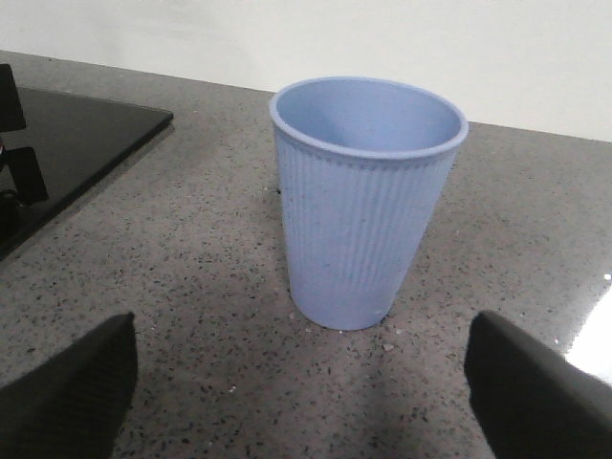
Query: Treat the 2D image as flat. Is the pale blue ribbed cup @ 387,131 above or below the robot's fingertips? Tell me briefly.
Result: The pale blue ribbed cup @ 387,131 appears above the robot's fingertips in the 2D image.
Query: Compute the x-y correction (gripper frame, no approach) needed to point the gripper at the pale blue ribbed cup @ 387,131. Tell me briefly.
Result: Move the gripper 38 mm right and 32 mm up.
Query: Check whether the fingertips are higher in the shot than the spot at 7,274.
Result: No.
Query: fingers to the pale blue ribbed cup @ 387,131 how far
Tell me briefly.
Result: Around 135 mm to the pale blue ribbed cup @ 387,131.
